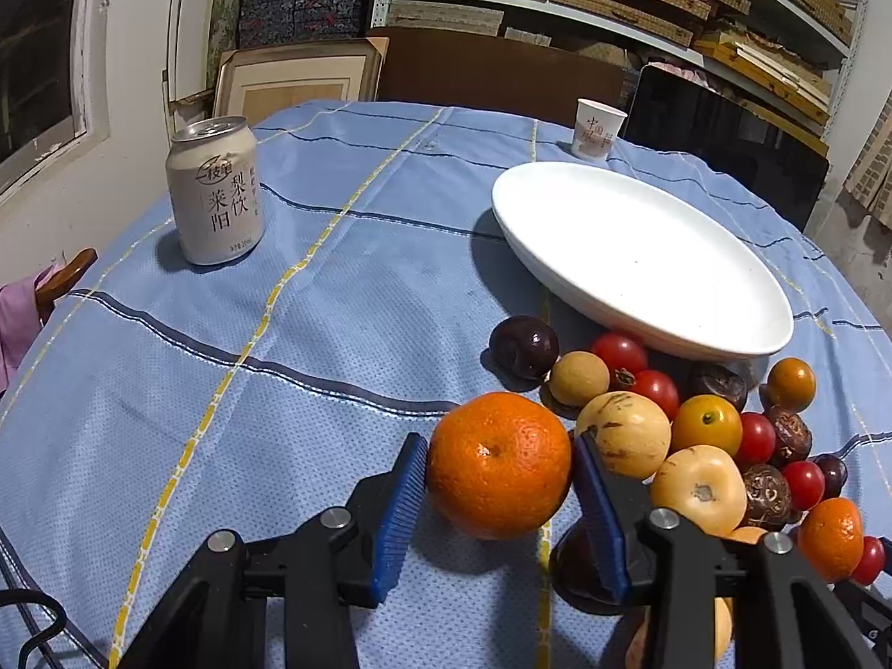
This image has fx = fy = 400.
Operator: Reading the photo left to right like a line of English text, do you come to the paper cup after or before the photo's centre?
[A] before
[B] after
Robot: [B] after
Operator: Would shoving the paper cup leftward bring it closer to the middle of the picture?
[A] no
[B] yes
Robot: [B] yes
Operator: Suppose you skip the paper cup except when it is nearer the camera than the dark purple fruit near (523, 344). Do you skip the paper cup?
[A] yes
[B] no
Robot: [A] yes
